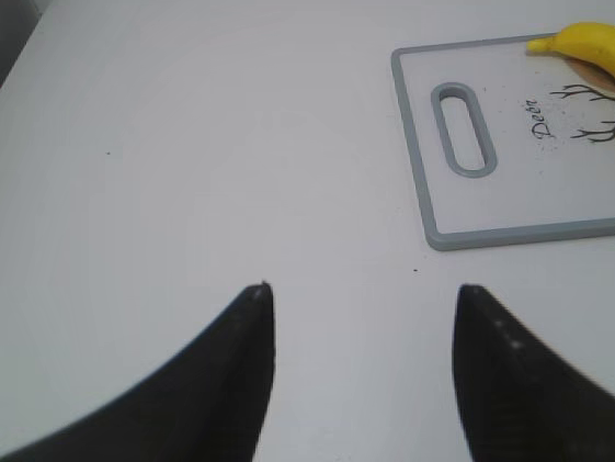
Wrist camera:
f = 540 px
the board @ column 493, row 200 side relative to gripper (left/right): Right
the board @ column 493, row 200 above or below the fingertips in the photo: Above
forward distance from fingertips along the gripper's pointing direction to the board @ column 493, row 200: 27.3 cm
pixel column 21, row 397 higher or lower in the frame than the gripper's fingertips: Lower
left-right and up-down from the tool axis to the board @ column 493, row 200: Right by 10.1 cm, down by 8.1 cm
